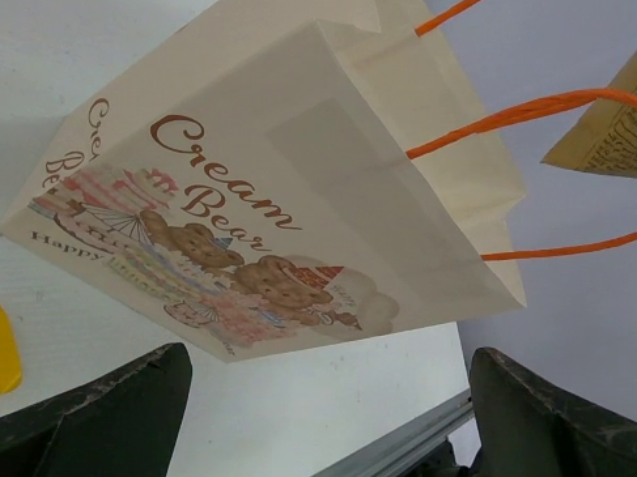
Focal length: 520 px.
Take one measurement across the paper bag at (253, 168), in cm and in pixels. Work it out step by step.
True span ≈ 28.4 cm
Edge pixels: (6, 216), (445, 132)
Apparent span = √((445 - 6)² + (216 - 132)²) = 447 px
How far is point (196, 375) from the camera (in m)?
0.430
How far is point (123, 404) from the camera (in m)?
0.108
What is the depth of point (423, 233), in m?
0.253
